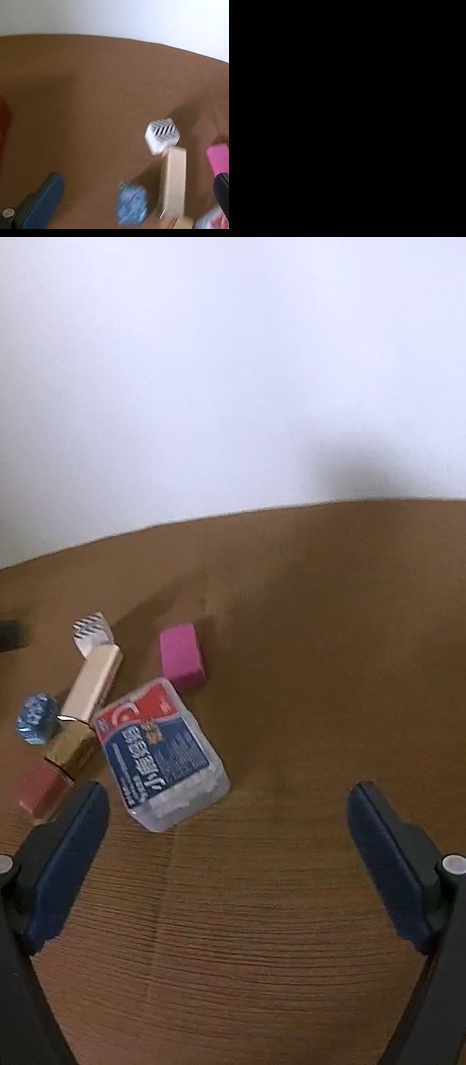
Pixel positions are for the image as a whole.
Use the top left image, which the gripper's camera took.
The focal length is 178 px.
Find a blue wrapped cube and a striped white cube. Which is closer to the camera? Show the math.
Blue wrapped cube: pixel (132, 204), depth ≈ 19.6 cm
Striped white cube: pixel (162, 135), depth ≈ 25.3 cm
Compare the depths: 19.6 < 25.3
Closer: blue wrapped cube
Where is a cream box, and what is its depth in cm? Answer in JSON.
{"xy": [174, 181], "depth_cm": 22.4}
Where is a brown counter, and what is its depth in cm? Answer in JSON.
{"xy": [88, 88], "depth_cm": 31.4}
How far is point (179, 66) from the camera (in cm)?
40.6
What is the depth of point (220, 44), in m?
0.381
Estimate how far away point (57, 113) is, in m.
0.270
